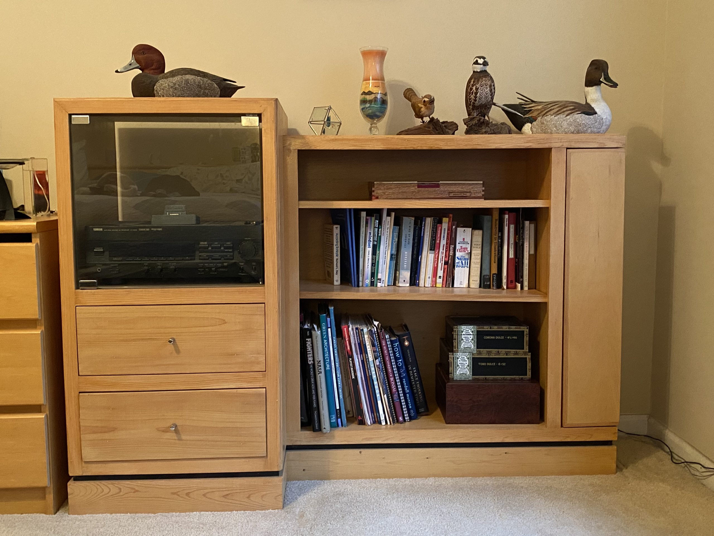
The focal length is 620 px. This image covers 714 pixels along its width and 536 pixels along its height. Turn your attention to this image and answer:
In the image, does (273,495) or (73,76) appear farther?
(73,76)

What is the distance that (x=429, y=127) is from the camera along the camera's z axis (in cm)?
199

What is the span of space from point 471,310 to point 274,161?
0.99 metres

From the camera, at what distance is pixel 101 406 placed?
1758 mm

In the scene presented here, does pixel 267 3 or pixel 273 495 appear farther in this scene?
pixel 267 3

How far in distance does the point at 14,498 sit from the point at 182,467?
0.50 metres

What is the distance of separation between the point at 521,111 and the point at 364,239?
68cm

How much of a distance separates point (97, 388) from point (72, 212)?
0.50 metres

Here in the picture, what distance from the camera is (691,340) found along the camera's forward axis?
6.73 ft

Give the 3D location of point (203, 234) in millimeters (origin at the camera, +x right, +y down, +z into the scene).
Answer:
(-440, -96, 1767)

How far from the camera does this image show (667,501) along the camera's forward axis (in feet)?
5.99

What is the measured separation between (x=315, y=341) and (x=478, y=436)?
2.00ft

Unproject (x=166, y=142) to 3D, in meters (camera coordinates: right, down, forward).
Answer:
(-0.54, -0.35, 1.73)

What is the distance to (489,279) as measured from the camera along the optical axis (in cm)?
210

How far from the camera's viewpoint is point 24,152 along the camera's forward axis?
219 centimetres

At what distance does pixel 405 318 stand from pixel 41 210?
1.28 metres

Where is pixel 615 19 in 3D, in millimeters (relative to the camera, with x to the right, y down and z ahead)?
(927, -891, 2207)

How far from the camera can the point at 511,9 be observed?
2.20 meters

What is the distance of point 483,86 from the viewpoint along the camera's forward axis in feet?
6.54

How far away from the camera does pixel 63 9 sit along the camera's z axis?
216cm

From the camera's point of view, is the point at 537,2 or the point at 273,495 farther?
the point at 537,2
